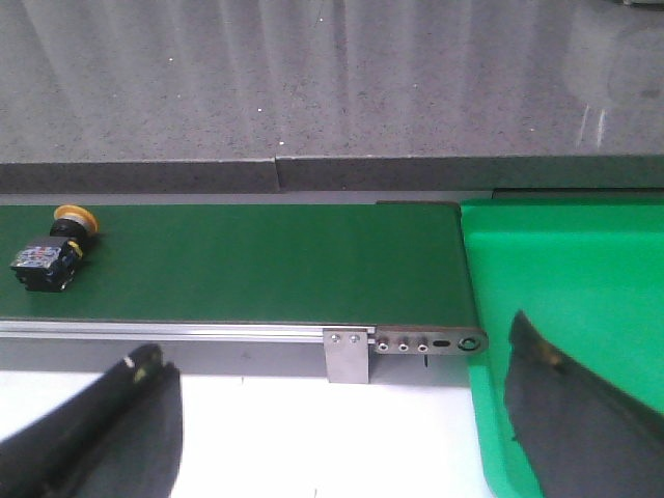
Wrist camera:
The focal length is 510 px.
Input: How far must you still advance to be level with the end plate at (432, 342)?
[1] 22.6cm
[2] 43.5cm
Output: 1
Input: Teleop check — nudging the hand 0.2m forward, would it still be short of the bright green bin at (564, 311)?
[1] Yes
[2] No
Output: 1
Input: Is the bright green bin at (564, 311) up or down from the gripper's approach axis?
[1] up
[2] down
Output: 2
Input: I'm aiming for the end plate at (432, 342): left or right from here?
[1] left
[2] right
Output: 2
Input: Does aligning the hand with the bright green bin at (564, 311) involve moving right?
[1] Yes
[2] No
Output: 1
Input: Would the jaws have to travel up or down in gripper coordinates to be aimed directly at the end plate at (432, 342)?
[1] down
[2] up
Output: 1
